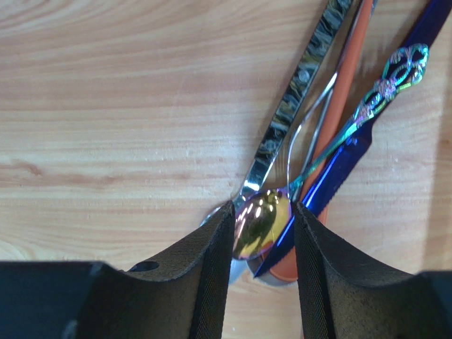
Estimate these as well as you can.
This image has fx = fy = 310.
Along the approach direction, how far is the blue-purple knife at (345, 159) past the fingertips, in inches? 1.8 inches
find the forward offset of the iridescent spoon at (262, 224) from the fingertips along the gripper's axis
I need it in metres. 0.019 metres
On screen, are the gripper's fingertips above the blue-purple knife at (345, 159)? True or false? False
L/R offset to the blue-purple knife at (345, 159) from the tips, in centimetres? Right: 4.9 centimetres
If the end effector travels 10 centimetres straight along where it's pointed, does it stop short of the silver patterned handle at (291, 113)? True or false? False
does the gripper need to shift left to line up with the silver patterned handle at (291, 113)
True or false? False
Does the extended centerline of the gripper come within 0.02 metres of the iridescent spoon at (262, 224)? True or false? False
